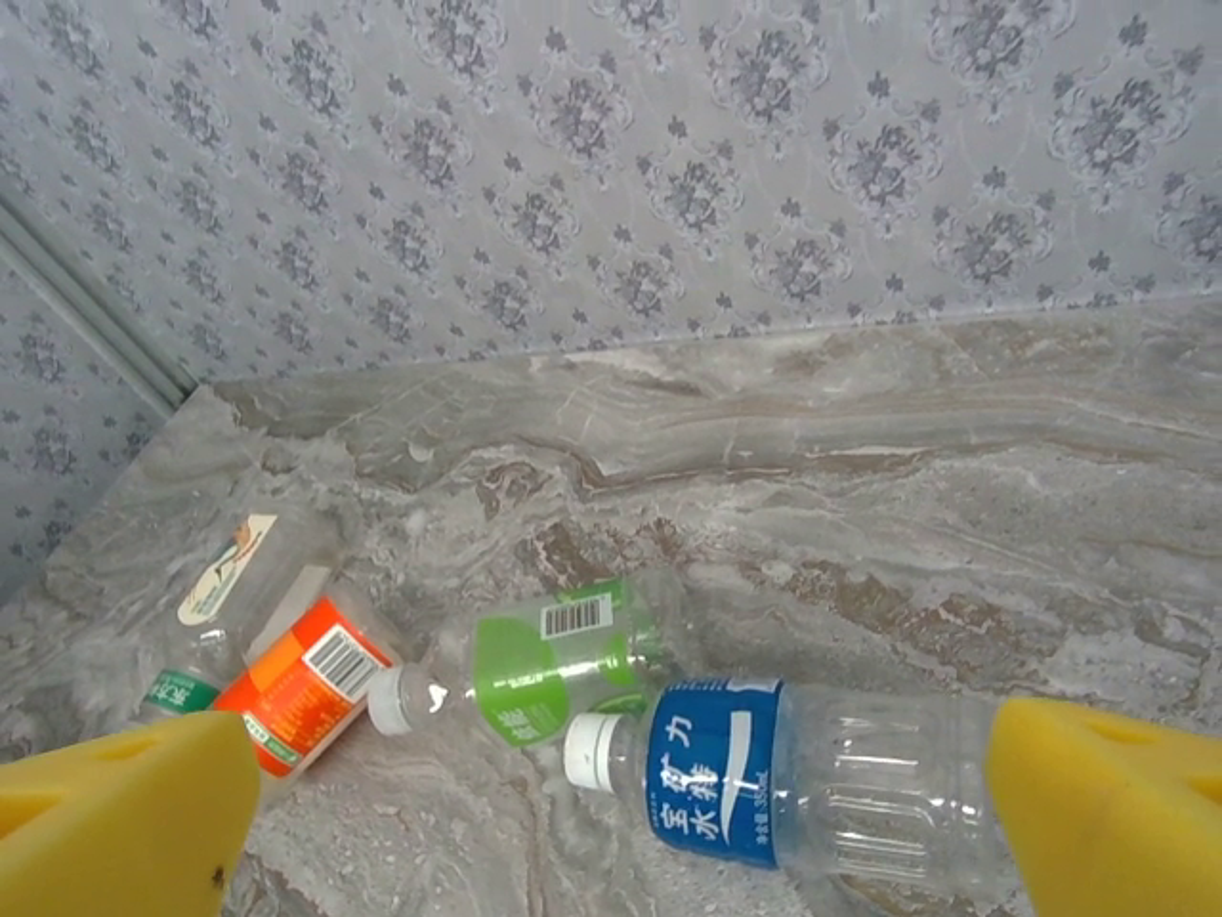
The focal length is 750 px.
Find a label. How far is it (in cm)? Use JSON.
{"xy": [715, 725], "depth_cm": 27.2}
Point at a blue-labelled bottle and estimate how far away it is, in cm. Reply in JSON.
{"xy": [812, 782], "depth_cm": 25.4}
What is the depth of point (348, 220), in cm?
57.0
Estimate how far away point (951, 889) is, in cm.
25.7
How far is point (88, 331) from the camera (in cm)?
71.4
